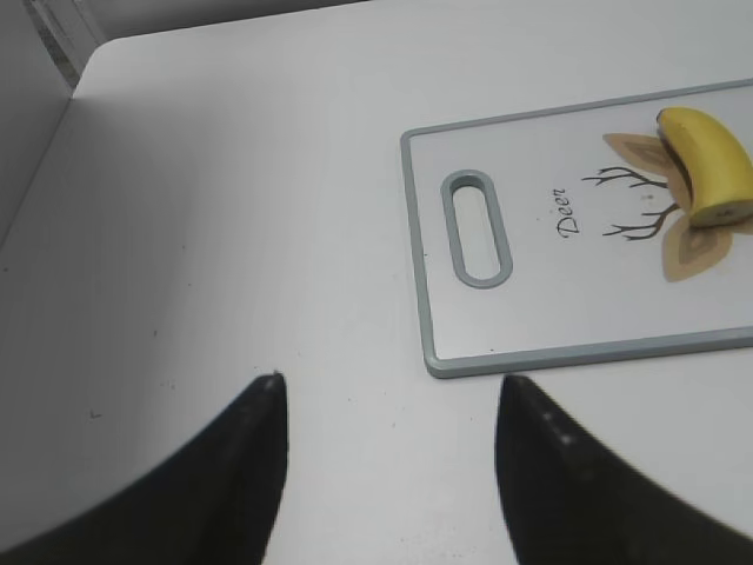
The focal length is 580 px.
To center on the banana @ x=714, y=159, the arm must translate right.
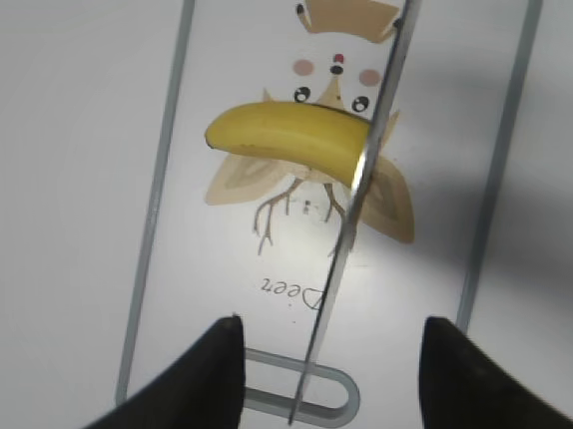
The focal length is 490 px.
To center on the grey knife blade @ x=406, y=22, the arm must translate right.
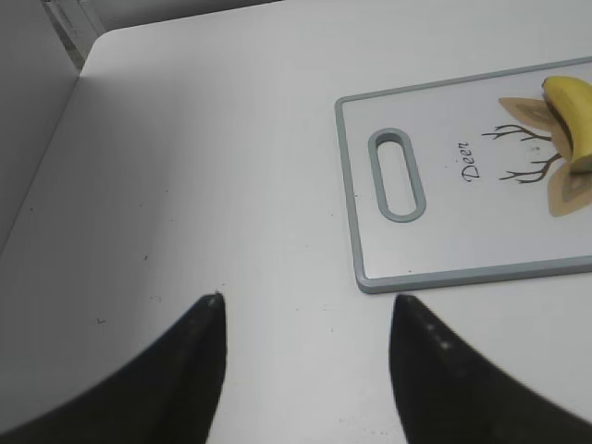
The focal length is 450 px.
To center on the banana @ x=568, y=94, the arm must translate right.
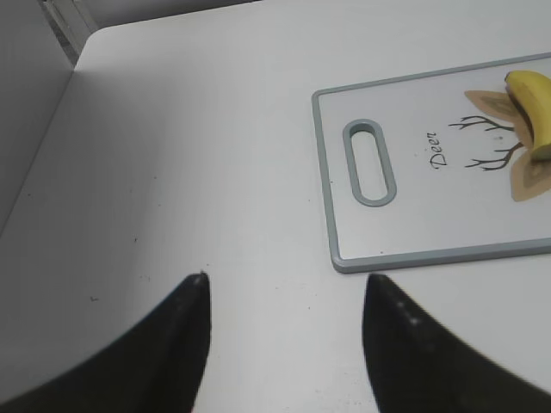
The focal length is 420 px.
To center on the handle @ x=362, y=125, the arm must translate right.
